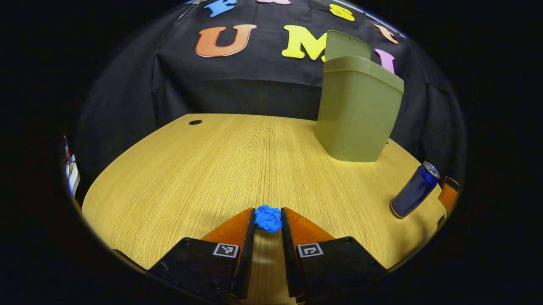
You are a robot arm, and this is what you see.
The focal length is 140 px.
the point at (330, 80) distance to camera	10.4 inches
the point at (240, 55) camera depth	17.1 inches
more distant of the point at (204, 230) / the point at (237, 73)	the point at (237, 73)
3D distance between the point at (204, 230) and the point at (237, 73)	24.5 inches
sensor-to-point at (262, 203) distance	6.8 inches
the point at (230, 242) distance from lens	3.0 inches
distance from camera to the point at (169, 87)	17.9 inches
